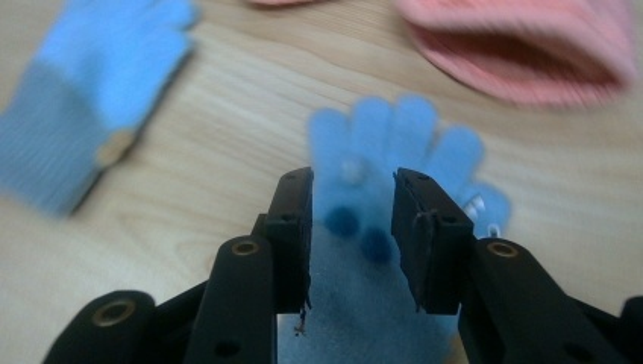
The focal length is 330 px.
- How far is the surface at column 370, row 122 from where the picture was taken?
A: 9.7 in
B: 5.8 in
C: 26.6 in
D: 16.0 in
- B
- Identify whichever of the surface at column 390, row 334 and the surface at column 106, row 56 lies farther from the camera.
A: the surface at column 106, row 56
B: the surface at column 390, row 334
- A
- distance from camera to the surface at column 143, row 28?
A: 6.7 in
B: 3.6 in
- A
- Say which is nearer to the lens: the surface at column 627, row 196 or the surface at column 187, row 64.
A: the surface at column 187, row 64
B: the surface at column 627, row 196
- B
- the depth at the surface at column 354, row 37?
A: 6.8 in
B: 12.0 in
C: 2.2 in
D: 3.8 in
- A
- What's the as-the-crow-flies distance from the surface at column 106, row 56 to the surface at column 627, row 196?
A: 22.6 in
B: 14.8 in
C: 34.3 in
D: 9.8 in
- D
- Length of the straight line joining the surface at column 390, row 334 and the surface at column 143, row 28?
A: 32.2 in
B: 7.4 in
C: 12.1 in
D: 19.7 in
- B
